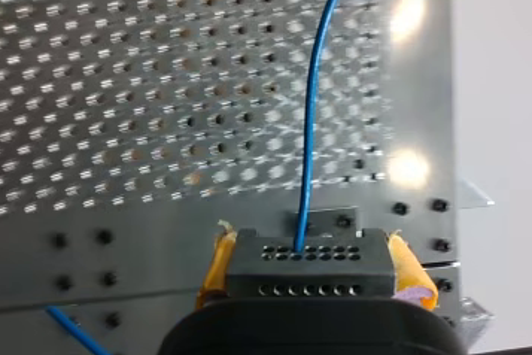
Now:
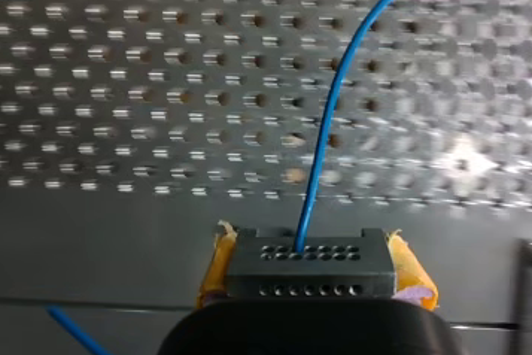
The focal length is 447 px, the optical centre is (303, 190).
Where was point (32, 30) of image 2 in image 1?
out of view
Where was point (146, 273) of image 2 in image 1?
out of view
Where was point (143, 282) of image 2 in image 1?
out of view
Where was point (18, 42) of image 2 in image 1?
out of view
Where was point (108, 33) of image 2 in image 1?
out of view
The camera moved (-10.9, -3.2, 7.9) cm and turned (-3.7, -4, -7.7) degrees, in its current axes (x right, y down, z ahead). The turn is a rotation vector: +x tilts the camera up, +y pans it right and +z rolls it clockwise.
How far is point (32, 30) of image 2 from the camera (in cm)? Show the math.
Match in image 1: out of view, so can't triangulate
Estimated depth: about 23.3 cm
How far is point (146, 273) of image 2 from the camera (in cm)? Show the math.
Match in image 1: out of view, so can't triangulate
Estimated depth: about 25.3 cm
